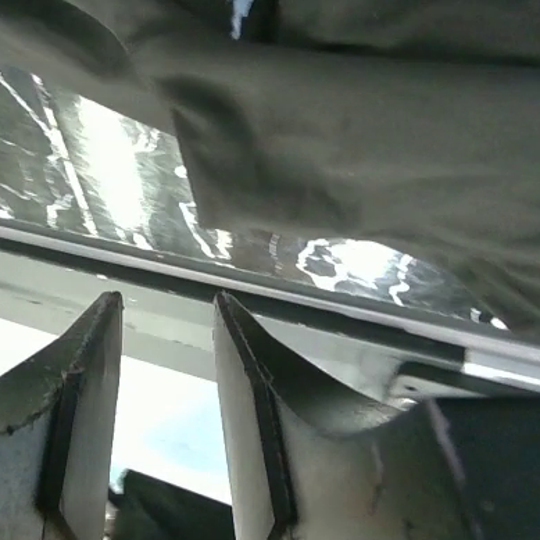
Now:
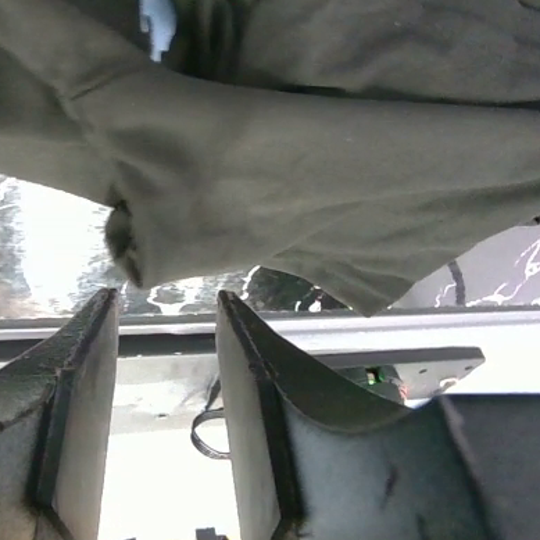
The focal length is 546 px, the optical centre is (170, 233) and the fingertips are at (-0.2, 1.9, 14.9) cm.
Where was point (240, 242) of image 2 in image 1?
[314, 204]
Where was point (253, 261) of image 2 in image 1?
[342, 231]
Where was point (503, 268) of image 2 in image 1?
out of view
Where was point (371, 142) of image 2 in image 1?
[406, 104]
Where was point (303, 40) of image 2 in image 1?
out of view
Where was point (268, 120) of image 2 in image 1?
[291, 76]
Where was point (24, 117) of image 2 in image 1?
[121, 72]
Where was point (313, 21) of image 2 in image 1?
out of view
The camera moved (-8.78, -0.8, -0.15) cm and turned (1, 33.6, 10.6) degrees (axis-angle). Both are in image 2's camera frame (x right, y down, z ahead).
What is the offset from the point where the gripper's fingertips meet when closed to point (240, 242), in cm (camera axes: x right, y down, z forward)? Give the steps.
Same point in image 1: (314, 204)
Lens distortion: small
With the camera's turn undone = (314, 204) rotated by (-1, -33.6, -10.6) degrees = (-22, 217)
Shift in x = -22 - 240 = -262 px
Pixels from centre = -22 - 170 = -192 px
Depth = (focal length * move right - pixels from centre * move ahead) / shift = (546 * (-8.78) - (-192) * (-0.15)) / (-262) = (-4793.88 - 28.8) / (-262) = -4822.68 / (-262) = 18.4 cm
Right of the camera = (x - centre x) * depth / focal length = (240 - 170) * 18.4 / 546 = 2.4 cm
Down from the camera = (y - centre y) * depth / focal length = (242 - 233) * 18.4 / 546 = 0.3 cm
From the fingertips = (right, down, depth) - fingertips = (2.4, 0.3, 18.4) - (-0.2, 1.9, 14.9) = (2.6, -1.6, 3.5) cm
Would the fingertips close on that exact spot? no
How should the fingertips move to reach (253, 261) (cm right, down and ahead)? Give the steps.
Same point in image 1: (342, 231)
Lens distortion: small
With the camera's turn undone = (342, 231) rotated by (-1, -33.6, -10.6) degrees = (12, 240)
Shift in x = 12 - 253 = -241 px
Pixels from centre = 12 - 170 = -158 px
Depth = (focal length * move right - pixels from centre * move ahead) / shift = (546 * (-8.78) - (-158) * (-0.15)) / (-241) = (-4793.88 - 23.7) / (-241) = -4817.58 / (-241) = 20.0 cm
Right of the camera = (x - centre x) * depth / focal length = (253 - 170) * 20.0 / 546 = 3.0 cm
Down from the camera = (y - centre y) * depth / focal length = (261 - 233) * 20.0 / 546 = 1.0 cm
From the fingertips = (right, down, depth) - fingertips = (3.0, 1.0, 20.0) - (-0.2, 1.9, 14.9) = (3.2, -0.9, 5.1) cm
Would the fingertips close on that exact spot? no
